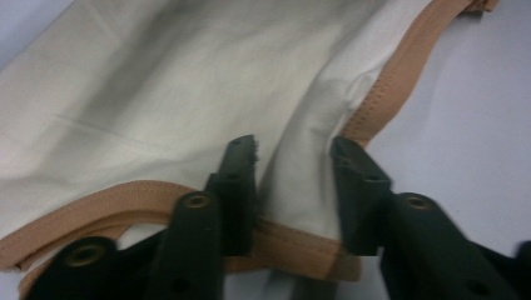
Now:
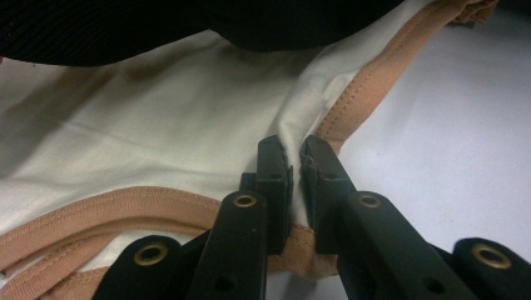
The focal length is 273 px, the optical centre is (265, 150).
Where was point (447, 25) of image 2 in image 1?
[458, 16]
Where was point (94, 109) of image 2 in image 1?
[106, 109]
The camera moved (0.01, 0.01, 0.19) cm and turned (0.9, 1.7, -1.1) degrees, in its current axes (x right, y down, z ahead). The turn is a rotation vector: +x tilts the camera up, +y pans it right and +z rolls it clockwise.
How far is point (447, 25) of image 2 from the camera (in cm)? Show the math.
In image 1: (458, 16)
Lens distortion: small
Corrected for the turn = (458, 16) rotated by (-0.9, -1.7, 1.1) degrees = (447, 27)
Disparity in y = 27 - 25 = 2 px, too small to triangulate
Estimated depth ≈ 12.8 cm
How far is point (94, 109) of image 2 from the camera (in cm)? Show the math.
In image 1: (106, 109)
Lens distortion: small
Corrected for the turn = (106, 109) rotated by (-0.9, -1.7, 1.1) degrees = (96, 110)
Disparity in x = 96 - 94 = 2 px, too small to triangulate
Estimated depth ≈ 12.5 cm
